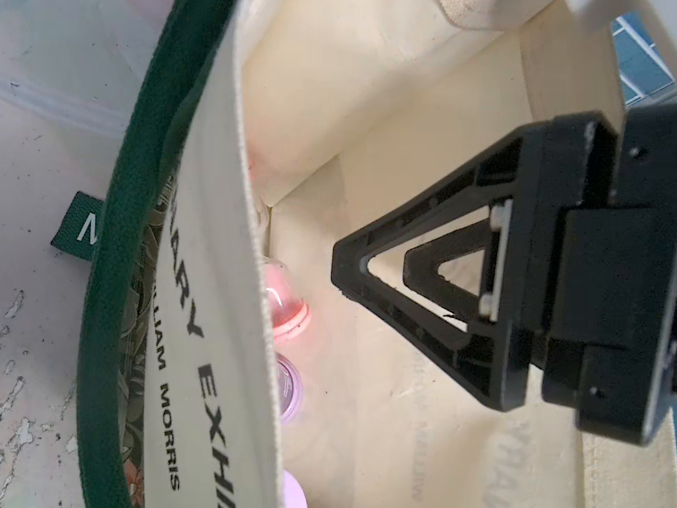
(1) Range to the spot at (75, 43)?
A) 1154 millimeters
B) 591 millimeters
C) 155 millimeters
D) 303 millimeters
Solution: D
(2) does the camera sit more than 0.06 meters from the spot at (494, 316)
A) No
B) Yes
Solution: B
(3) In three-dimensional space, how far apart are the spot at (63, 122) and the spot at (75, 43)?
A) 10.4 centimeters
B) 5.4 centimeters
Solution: B
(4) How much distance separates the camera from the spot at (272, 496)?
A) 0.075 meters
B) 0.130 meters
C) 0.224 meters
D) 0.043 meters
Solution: A
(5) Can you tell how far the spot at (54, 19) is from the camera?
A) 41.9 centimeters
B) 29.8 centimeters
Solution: B
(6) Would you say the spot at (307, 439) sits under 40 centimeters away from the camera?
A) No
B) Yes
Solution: B
